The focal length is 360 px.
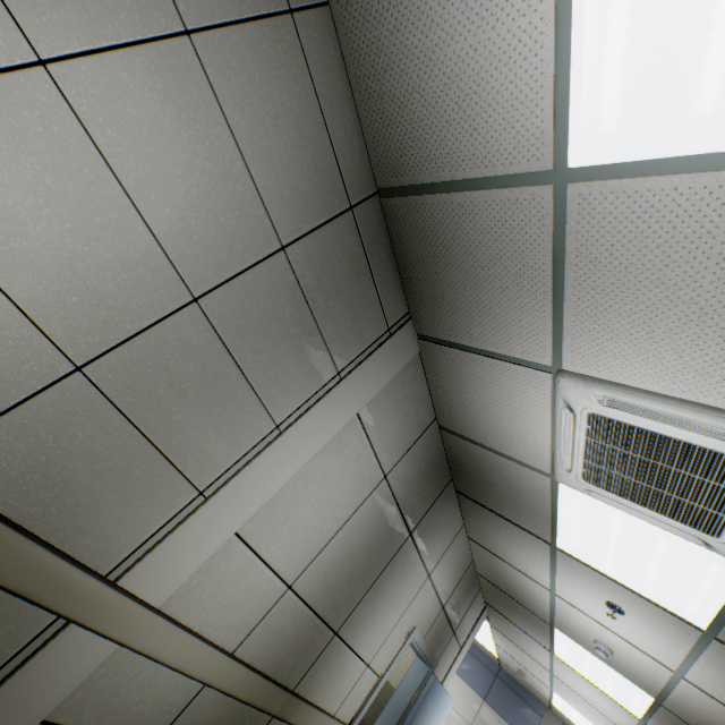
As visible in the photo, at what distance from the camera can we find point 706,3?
3.07 feet

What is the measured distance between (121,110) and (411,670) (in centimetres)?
610

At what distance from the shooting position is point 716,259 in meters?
1.23

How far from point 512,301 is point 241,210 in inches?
54.8

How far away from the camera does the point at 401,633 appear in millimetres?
3820

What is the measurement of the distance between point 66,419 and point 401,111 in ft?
6.23

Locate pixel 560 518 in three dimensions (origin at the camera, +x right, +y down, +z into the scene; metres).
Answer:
(1.53, 1.20, 2.80)

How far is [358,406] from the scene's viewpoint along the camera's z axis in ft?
7.86

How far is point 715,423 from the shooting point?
5.00 feet

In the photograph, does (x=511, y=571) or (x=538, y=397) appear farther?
(x=511, y=571)

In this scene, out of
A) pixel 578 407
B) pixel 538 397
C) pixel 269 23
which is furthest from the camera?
pixel 538 397

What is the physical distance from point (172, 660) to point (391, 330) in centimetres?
220

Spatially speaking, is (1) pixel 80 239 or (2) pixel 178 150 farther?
(2) pixel 178 150

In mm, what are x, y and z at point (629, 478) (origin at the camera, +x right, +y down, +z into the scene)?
(1479, 644, 2010)

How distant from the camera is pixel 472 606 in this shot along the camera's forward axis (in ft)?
17.3

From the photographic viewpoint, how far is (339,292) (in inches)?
81.6

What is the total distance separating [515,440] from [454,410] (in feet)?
1.64

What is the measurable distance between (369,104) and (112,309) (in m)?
1.49

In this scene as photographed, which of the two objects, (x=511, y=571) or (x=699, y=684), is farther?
(x=511, y=571)

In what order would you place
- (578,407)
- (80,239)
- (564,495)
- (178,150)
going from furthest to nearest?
(564,495) → (578,407) → (178,150) → (80,239)

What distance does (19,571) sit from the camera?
1316 mm

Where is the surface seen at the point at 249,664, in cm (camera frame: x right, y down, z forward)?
(-71, 191, 230)

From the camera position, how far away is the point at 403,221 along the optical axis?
206cm
